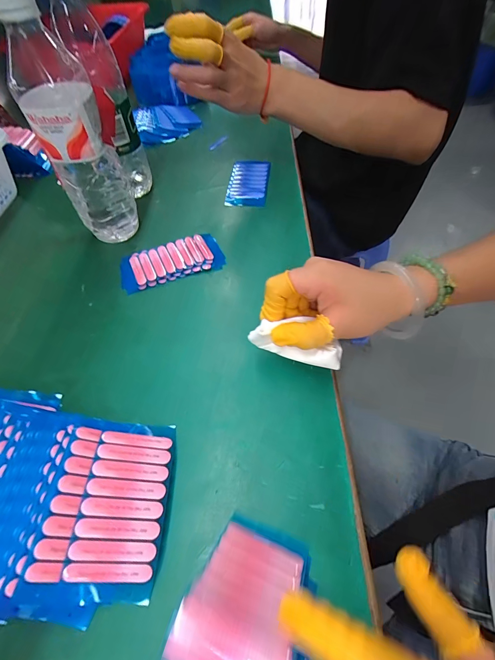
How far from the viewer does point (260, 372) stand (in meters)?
0.29

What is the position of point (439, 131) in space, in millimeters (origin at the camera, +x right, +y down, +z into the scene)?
(288, -297, 475)

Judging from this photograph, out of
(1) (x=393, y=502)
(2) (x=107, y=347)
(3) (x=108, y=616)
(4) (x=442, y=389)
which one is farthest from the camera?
(4) (x=442, y=389)

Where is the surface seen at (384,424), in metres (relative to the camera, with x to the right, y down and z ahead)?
(0.206, 0.143, 0.478)

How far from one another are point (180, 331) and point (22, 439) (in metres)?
0.15

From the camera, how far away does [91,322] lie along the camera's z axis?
340mm

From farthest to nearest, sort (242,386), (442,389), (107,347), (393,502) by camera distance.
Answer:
(442,389) → (393,502) → (107,347) → (242,386)

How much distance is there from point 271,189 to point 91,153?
22.8 cm

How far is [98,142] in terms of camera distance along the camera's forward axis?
12.73 inches

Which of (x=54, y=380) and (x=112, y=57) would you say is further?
(x=112, y=57)

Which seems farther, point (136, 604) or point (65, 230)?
point (65, 230)

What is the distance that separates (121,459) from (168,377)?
0.08 m

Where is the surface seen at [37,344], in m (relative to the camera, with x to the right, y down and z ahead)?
(-0.214, 0.015, 0.323)

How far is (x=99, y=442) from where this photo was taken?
0.761 ft

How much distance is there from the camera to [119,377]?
29.5 cm

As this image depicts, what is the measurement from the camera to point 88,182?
0.35 meters

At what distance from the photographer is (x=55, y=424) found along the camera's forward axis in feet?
0.78

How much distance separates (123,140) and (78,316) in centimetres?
23.6

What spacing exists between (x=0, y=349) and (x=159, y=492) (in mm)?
232

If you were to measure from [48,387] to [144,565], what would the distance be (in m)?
0.18

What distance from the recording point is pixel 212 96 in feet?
1.26

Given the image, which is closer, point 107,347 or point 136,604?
point 136,604

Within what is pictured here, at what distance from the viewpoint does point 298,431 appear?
257 mm
